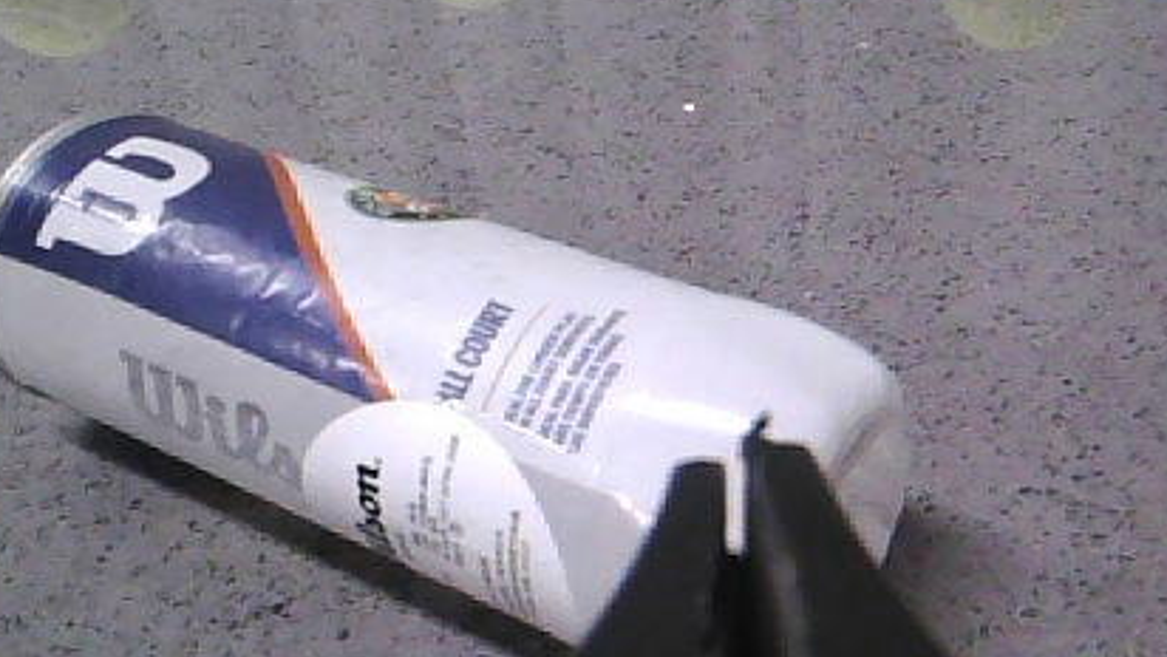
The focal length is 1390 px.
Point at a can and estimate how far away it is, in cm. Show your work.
Position in the image: (465, 392)
Endpoints: (381, 550), (488, 221)
Span in the image = sqrt((488 - 381)^2 + (550 - 221)^2) = 346 px
Physical span ≈ 6.8 cm
Depth = focal length * physical span / span in the image = 1390 * 6.8 / 346 = 27.3 cm
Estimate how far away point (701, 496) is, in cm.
10.4
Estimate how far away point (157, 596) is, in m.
0.31
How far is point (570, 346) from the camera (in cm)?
25.5
